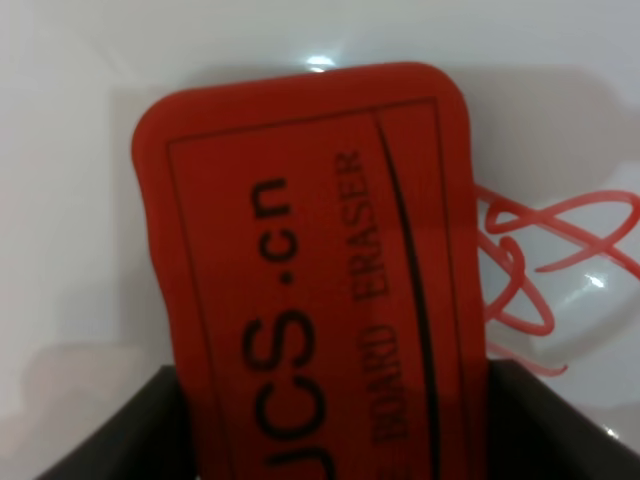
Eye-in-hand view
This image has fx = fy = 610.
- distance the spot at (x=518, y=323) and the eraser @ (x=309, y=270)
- The actual distance between the spot at (x=518, y=323) and the eraser @ (x=309, y=270) is close to 0.070 meters.
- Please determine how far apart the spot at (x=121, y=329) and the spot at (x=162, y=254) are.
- In the real scene, the spot at (x=121, y=329) and the spot at (x=162, y=254) are separated by 0.046 meters, point to point.
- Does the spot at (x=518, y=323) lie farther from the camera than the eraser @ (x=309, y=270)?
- yes
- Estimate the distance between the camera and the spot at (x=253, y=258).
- The spot at (x=253, y=258) has a depth from the camera of 0.104 meters.
